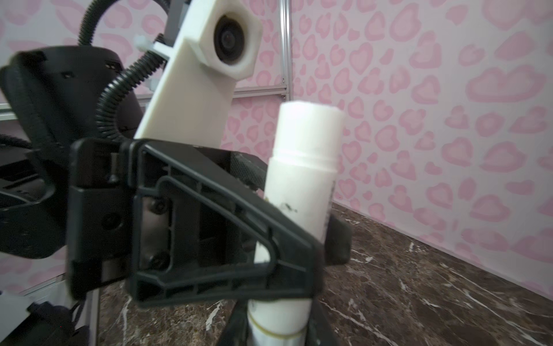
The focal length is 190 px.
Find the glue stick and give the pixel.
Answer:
(301, 185)

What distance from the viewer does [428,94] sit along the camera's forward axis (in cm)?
47.4

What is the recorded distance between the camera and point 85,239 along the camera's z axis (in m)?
0.076

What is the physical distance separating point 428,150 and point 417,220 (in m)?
0.192

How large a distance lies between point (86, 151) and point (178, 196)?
40 mm

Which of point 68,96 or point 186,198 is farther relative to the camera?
point 68,96

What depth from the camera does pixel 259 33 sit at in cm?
10.6

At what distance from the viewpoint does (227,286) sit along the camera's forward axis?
69mm

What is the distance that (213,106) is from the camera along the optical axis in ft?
0.398

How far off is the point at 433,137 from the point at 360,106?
0.213 metres

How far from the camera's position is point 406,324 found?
1.160 ft

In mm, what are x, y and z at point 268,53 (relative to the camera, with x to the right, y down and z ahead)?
(-24, -430, 739)

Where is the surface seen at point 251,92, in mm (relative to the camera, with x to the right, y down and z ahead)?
(-86, -274, 699)

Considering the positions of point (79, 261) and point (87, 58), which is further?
point (87, 58)

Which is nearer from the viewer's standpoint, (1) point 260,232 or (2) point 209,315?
(1) point 260,232

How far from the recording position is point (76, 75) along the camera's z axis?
0.398 ft

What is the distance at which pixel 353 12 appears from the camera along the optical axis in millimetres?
562

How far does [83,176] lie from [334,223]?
0.103 m
